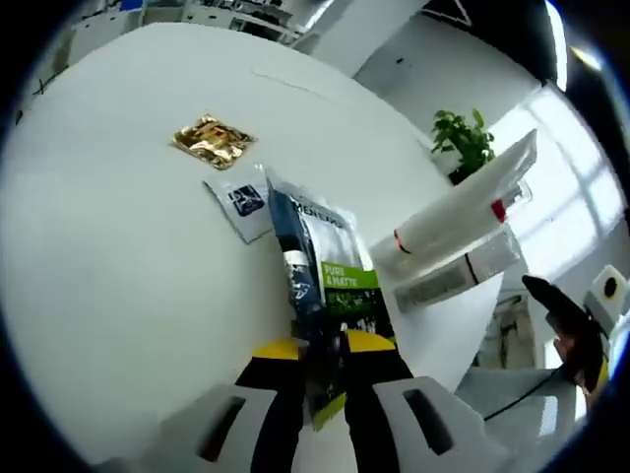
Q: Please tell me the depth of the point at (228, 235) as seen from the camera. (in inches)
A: 5.2 inches
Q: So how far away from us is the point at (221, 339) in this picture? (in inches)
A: 3.8 inches
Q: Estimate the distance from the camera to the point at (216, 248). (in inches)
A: 4.8 inches
